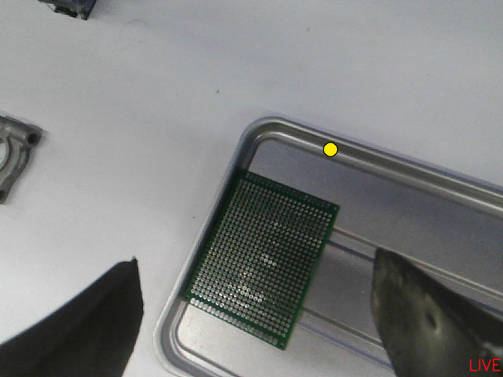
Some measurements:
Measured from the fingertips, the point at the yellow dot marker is 11.1 centimetres away.
